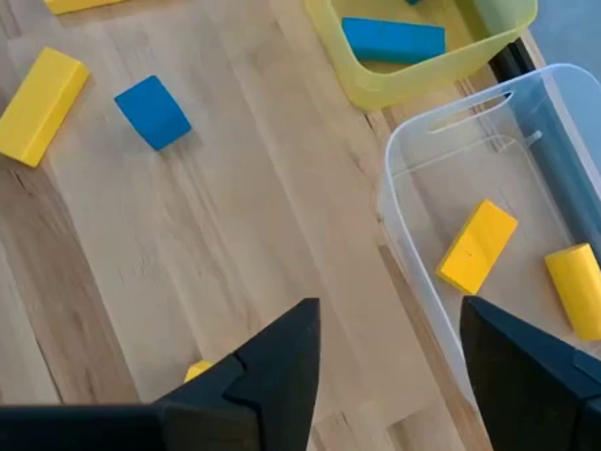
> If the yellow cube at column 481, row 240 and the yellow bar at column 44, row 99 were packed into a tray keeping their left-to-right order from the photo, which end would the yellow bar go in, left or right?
left
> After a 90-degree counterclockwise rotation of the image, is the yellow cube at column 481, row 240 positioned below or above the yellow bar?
above
